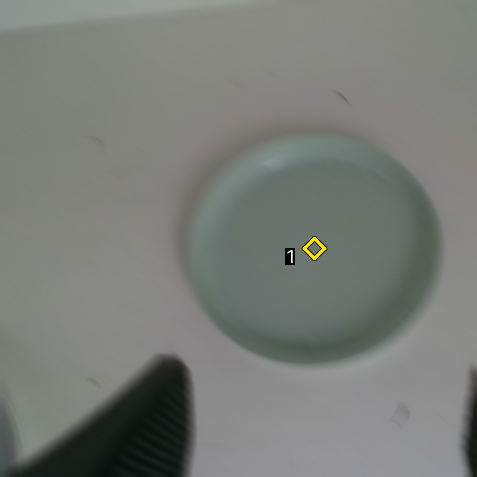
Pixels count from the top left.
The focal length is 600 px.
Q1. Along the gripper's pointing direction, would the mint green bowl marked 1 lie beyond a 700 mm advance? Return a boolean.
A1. False

